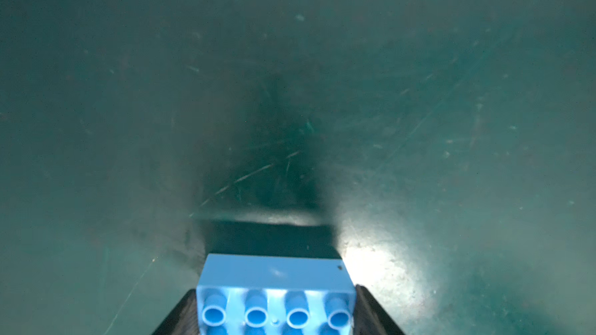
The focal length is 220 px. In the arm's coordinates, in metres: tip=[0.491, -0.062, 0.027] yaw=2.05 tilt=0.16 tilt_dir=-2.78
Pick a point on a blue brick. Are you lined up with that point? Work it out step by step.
Blue brick: pixel (271, 302)
Spot straight below the gripper: (274, 305)
Offset right in the image ≈ -0.001 m
Offset up in the image ≈ 0.009 m
Image right, in the arm's axes = (cos(yaw), sin(yaw)) = (cos(2.05), sin(2.05)) = (-0.461, 0.887)
Image up, in the arm's axes = (-sin(yaw), cos(yaw)) = (-0.887, -0.461)
Move = offset right × image right + offset up × image up = -0.001 × (-0.461, 0.887) + 0.009 × (-0.887, -0.461) = (-0.008, -0.005) m
New position = tip + move = (0.491, -0.062) + (-0.008, -0.005) = (0.483, -0.067) m
Distance to move = √((-0.008)² + (-0.005)²) = 0.009 m
Lined up (within 0.02 m)? 0.009 < 0.02, so yes
